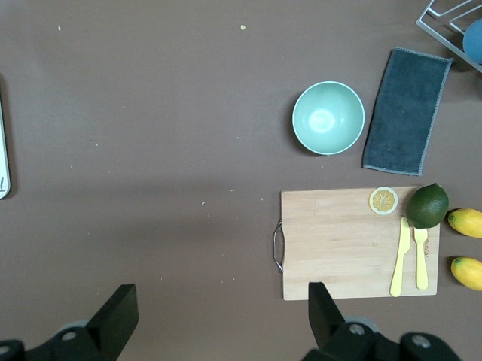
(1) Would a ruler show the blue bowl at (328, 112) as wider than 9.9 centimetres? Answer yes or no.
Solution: yes
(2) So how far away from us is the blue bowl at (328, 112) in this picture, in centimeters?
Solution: 56.8 centimetres
